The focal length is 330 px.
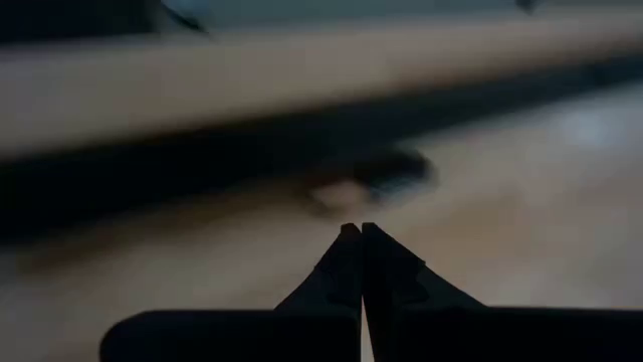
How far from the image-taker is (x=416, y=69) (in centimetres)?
12.5

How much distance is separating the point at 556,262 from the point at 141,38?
0.235 m

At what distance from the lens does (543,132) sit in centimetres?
16.5

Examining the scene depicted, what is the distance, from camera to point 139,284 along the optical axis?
0.329 feet

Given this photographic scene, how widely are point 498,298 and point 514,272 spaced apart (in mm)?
17

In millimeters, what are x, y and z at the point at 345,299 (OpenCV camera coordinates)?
(4, 21, 60)

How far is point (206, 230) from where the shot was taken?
10.5 centimetres

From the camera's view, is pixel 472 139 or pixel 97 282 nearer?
pixel 97 282

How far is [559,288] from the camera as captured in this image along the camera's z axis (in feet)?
0.661

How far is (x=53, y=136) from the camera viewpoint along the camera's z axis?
0.273 ft

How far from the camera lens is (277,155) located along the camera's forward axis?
0.358ft

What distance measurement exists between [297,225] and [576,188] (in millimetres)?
171

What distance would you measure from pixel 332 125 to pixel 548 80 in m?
0.108

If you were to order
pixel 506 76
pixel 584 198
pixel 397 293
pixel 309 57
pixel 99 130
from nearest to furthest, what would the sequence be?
pixel 397 293
pixel 99 130
pixel 309 57
pixel 506 76
pixel 584 198

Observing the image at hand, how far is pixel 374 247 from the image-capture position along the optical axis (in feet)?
0.280

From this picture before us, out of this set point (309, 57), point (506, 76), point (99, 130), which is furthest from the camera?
point (506, 76)

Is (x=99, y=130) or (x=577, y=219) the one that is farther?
(x=577, y=219)

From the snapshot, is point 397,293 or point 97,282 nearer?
point 397,293

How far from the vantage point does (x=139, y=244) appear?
0.098m

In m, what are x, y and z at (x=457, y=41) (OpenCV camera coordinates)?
(0.054, -0.057, 0.130)

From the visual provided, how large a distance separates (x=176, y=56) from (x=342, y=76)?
0.053 m

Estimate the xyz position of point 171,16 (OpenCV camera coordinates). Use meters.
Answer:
(-0.042, -0.046, 0.089)
